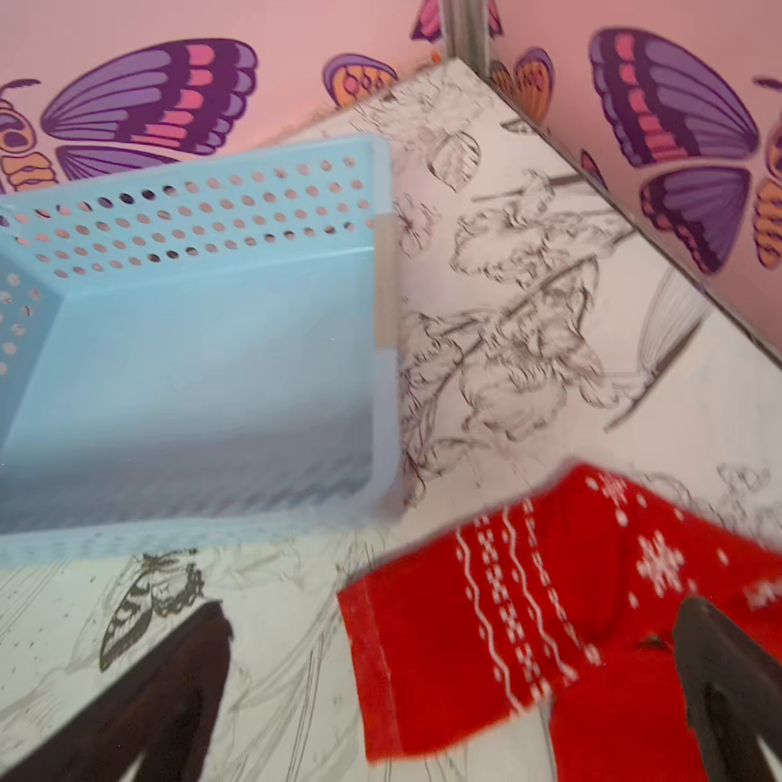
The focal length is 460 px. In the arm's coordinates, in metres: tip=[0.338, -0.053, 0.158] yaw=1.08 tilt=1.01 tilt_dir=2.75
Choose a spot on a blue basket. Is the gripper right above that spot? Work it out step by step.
Blue basket: pixel (152, 394)
Where the gripper would land: (497, 649)
Offset right in the picture ≈ -0.227 m
Offset up in the picture ≈ 0.138 m
Picture right, in the arm's axes = (cos(yaw), sin(yaw)) = (cos(1.08), sin(1.08)) = (0.471, 0.882)
Picture up, in the arm's axes = (-sin(yaw), cos(yaw)) = (-0.882, 0.471)
Move = offset right × picture right + offset up × picture up = -0.227 × (0.471, 0.882) + 0.138 × (-0.882, 0.471) = (-0.229, -0.135) m
Goal = tip + move = (0.338, -0.053) + (-0.229, -0.135) = (0.109, -0.188) m
Distance to move = √((-0.229)² + (-0.135)²) = 0.266 m
Lined up (within 0.02 m)? 0.266 ≥ 0.02, so no
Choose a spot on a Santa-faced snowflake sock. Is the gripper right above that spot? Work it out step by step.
Santa-faced snowflake sock: pixel (527, 602)
Where the gripper would land: (497, 649)
Offset right in the picture ≈ 0.015 m
Offset up in the picture ≈ 0.018 m
Picture right, in the arm's axes = (cos(yaw), sin(yaw)) = (cos(1.08), sin(1.08)) = (0.471, 0.882)
Picture up, in the arm's axes = (-sin(yaw), cos(yaw)) = (-0.882, 0.471)
Move = offset right × picture right + offset up × picture up = 0.015 × (0.471, 0.882) + 0.018 × (-0.882, 0.471) = (-0.009, 0.022) m
Goal = tip + move = (0.338, -0.053) + (-0.009, 0.022) = (0.329, -0.031) m
Distance to move = √((-0.009)² + 0.022²) = 0.024 m
Lined up (within 0.02 m)? 0.024 ≥ 0.02, so no
